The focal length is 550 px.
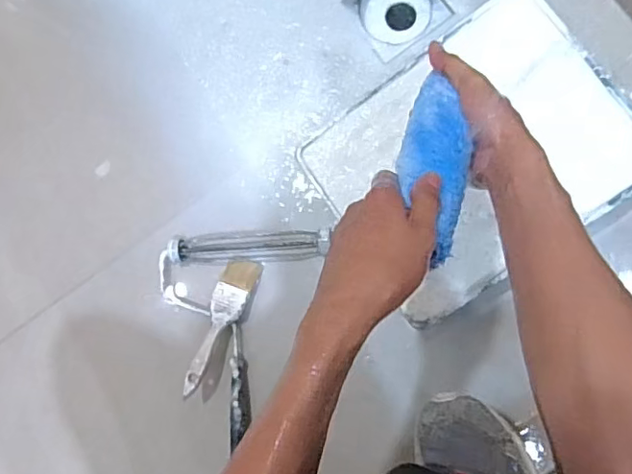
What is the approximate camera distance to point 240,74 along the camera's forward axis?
0.813 meters

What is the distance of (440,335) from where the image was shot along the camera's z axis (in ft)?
2.427

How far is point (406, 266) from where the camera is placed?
0.370 metres

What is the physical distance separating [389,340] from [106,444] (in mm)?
445

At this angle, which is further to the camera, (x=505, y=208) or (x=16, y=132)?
(x=16, y=132)

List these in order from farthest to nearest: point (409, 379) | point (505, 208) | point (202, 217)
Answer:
point (202, 217)
point (409, 379)
point (505, 208)

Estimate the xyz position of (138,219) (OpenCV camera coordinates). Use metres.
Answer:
(-0.268, -0.027, 0.832)

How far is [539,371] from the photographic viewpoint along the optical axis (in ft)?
1.286

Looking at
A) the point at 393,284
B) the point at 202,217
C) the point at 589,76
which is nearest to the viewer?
the point at 393,284

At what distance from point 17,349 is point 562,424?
2.571 ft

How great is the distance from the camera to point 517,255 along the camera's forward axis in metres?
0.439

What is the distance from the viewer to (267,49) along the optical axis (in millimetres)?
807

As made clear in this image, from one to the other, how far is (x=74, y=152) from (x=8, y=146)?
0.117 metres

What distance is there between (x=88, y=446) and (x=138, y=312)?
209 mm

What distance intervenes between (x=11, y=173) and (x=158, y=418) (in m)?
0.450

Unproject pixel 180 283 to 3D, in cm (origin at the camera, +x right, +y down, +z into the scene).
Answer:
(-19.4, 6.7, 78.5)

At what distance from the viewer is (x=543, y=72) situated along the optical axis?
2.231ft

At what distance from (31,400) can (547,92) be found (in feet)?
2.791

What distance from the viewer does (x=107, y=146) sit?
84.1 cm

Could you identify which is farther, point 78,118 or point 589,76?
point 78,118

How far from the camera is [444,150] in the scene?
1.517 feet

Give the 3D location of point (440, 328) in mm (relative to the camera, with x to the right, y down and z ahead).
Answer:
(168, 124, 743)
